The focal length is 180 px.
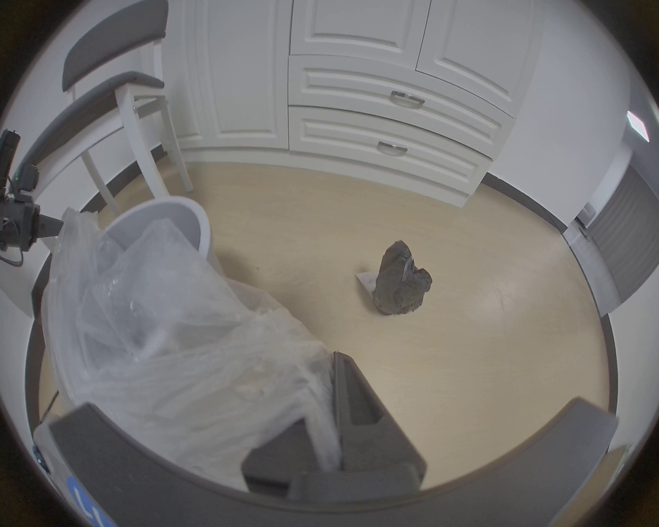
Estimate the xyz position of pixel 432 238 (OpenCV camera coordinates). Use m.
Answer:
(0.336, -0.083, 0.535)

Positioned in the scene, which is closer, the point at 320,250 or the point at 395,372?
the point at 395,372

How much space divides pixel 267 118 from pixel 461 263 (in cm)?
86.1

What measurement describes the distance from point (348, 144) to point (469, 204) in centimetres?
65.7

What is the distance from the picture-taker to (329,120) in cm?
53.0

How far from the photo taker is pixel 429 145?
51.6 cm

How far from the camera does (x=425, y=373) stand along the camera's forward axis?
30.1 cm

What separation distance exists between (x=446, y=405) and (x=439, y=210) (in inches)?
26.24

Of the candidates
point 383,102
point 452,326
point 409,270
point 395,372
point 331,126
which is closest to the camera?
point 409,270

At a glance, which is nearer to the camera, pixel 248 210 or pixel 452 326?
pixel 452 326

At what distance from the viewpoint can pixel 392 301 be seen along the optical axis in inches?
10.66

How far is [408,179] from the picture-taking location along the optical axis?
2.147ft

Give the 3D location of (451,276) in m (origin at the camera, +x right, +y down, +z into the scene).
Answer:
(0.348, 0.035, 0.451)

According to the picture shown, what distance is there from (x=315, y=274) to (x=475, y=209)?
33.93 inches

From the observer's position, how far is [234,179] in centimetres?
63.7

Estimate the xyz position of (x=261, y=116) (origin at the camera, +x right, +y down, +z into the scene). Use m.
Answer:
(-0.264, -0.570, 0.539)

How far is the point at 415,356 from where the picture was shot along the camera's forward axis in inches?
12.59

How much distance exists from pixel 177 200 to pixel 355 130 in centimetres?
61.0

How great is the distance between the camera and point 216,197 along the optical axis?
1.848 feet

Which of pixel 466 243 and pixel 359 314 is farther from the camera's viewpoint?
pixel 466 243

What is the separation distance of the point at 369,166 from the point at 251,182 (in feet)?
1.560

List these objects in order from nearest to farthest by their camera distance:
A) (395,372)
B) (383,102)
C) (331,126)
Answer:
1. (395,372)
2. (383,102)
3. (331,126)

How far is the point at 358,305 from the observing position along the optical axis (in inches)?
14.90
